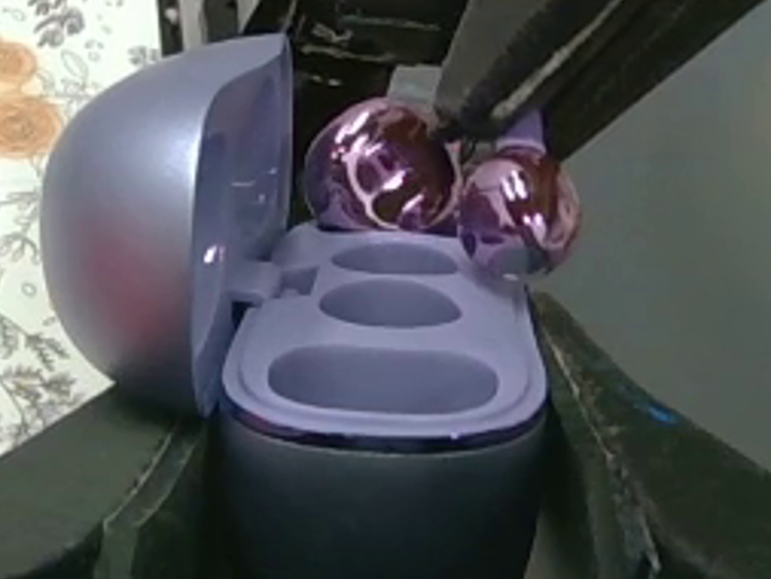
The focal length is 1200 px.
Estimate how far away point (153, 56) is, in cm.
56.1
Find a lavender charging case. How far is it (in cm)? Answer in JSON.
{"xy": [361, 367], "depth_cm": 10.1}
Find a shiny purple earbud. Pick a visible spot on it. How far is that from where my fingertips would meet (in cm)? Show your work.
Where the fingertips would meet: at (391, 308), depth ≈ 14.9 cm
Shiny purple earbud: at (519, 214), depth ≈ 11.9 cm
Ahead = object depth - fingertip depth = 11.9 - 14.9 = -3.0 cm
Right of the fingertips ≈ 1.3 cm
Down from the fingertips ≈ -1.3 cm
Straight-line distance = sqrt(ahead^2 + right^2 + down^2) = sqrt((-3.0)^2 + 1.3^2 + (-1.3)^2) = 3.5 cm
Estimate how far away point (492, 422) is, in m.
0.09
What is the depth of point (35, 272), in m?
0.45
